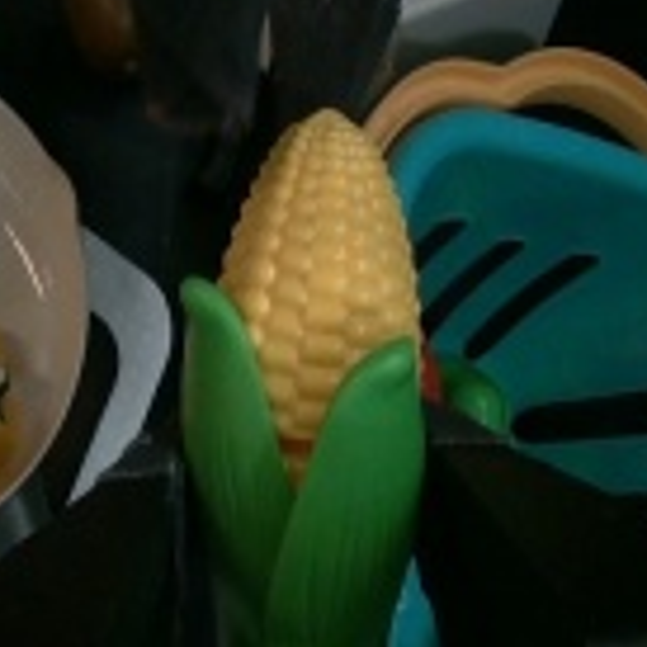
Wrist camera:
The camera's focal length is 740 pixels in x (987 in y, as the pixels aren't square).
How far does pixel [517, 167] lie from the point of view of this shot?
a. 24.0 centimetres
b. 13.8 centimetres
c. 41.8 centimetres

a.

How far is pixel [630, 229] from where the picture was taken?
a. 27.3 centimetres
b. 39.3 centimetres
c. 56.7 centimetres
d. 18.9 centimetres

a.

What's the camera's distance to pixel [427, 30]?
a. 25.2 centimetres
b. 53.8 centimetres
c. 115.0 centimetres

a.

Compute the norm of the vector from pixel [517, 167] to pixel [639, 469].
a. 6.5 centimetres
b. 12.5 centimetres
c. 23.9 centimetres
d. 3.4 centimetres

b.

